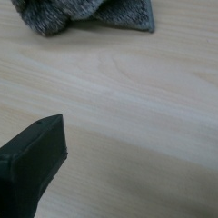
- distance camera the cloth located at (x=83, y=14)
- The cloth located at (x=83, y=14) sits about 17.5 centimetres away.
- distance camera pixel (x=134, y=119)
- Pixel (x=134, y=119) sits about 14.3 centimetres away.
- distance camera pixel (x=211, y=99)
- Pixel (x=211, y=99) sits about 13.8 centimetres away.
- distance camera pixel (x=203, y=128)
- Pixel (x=203, y=128) sits about 13.0 centimetres away.
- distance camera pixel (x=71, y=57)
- Pixel (x=71, y=57) sits about 18.2 centimetres away.
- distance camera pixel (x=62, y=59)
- Pixel (x=62, y=59) sits about 18.3 centimetres away.
